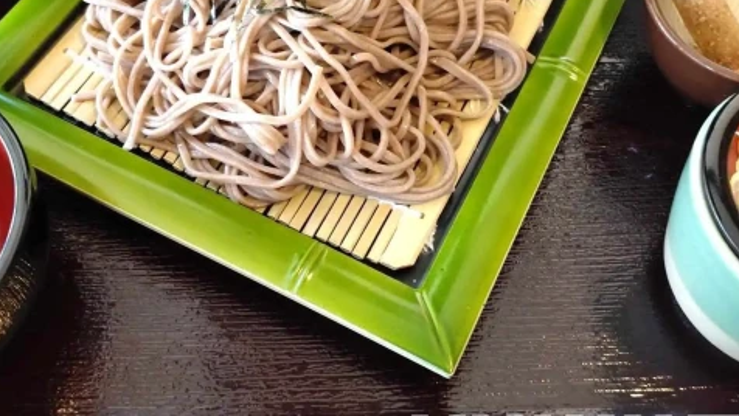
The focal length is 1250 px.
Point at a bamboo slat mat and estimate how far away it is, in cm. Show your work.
Position in the image: (319, 205)
Opposite edges: (48, 107), (533, 38)
Span in the image = sqrt((533 - 48)^2 + (107 - 38)^2) = 490 px
Physical span ≈ 18.2 cm
Depth = focal length * physical span / span in the image = 1250 * 18.2 / 490 = 46.4 cm
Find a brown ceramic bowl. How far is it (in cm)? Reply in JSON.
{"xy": [710, 72], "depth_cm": 44.7}
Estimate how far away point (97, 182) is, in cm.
44.3
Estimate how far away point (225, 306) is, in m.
0.436
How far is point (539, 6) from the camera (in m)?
0.505
